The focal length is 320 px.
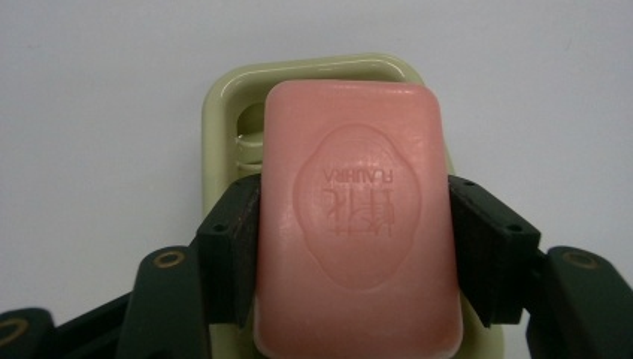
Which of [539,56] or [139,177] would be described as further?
[539,56]

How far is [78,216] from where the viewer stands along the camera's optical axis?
0.436 ft

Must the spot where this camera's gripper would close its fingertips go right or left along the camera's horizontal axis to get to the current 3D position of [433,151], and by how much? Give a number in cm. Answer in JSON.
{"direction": "right", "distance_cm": 2.1}

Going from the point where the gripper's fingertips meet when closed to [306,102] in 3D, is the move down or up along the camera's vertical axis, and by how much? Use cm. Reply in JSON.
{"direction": "up", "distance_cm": 2.7}

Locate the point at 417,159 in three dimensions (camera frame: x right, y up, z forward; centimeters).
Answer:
(2.7, 0.5, 8.4)

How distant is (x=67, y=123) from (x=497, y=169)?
19.7 centimetres

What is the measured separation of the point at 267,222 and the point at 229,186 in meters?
0.03

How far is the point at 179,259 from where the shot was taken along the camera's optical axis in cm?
6.5

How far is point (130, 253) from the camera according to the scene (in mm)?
128

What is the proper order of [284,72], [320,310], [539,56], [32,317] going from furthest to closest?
[539,56]
[284,72]
[320,310]
[32,317]

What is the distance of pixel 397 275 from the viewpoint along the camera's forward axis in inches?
3.02

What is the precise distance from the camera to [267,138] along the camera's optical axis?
88 mm

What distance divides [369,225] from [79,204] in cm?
12.5

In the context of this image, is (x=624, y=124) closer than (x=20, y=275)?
No

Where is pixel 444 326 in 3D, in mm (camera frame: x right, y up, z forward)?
(30, -35, 76)

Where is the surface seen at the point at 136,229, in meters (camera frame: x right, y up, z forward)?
(-0.073, -0.021, 0.131)

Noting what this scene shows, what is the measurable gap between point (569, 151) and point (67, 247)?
0.22 m

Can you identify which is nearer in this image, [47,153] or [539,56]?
[47,153]

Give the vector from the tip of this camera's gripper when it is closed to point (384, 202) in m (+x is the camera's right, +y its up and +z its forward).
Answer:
(0.006, 0.001, -0.032)

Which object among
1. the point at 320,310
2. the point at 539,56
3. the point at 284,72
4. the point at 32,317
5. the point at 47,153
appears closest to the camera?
the point at 32,317

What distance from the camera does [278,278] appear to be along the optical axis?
7.7 cm

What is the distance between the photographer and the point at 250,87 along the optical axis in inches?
4.81

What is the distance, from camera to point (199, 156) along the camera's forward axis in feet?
0.47

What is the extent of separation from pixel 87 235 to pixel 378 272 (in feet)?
0.39

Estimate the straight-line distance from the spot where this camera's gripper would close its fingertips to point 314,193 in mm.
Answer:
34

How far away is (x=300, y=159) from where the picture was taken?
0.273 feet

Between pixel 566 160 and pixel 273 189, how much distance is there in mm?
141
